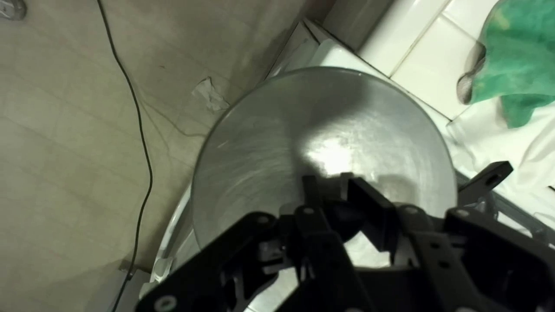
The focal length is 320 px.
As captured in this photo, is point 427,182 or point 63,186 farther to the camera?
point 63,186

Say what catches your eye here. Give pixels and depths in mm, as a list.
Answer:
- lid (260, 143): 169 mm

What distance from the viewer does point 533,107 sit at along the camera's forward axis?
34.6 centimetres

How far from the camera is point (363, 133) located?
0.17 metres

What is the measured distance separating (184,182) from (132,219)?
1.318 feet

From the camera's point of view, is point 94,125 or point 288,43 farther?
point 94,125

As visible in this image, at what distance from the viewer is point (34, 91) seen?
1.41 m

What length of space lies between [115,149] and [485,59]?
1.56 m

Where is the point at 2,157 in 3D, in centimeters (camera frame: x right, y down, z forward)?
(-136.1, -0.1, 156.5)

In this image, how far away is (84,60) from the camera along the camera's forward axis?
4.382 feet

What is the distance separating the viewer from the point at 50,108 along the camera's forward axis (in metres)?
1.44

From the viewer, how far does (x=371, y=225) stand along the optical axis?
132 mm

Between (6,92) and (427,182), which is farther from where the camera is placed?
(6,92)

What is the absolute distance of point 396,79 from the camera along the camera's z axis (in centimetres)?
36.9

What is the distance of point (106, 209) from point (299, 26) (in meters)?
1.38

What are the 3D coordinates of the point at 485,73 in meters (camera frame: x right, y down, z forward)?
(0.215, -0.089, 0.334)

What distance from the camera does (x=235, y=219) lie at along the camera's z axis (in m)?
0.17

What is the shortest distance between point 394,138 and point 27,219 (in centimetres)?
216.0
